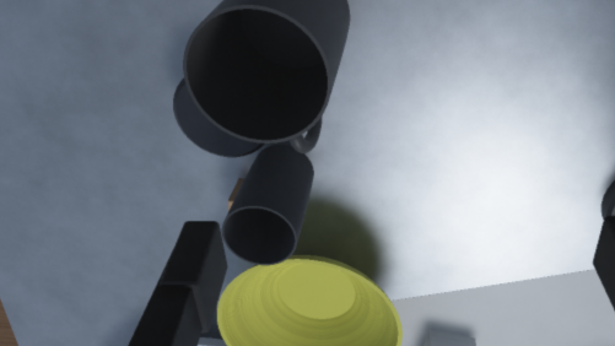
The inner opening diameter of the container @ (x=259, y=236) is 5.7 centimeters.
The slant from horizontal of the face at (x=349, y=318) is 38°.
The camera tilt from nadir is 35°.
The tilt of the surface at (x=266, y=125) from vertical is 0°.
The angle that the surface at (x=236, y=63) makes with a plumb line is 1°.
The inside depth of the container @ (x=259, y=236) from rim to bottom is 9.1 centimeters.
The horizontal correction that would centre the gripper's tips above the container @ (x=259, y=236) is 22.2 centimeters.
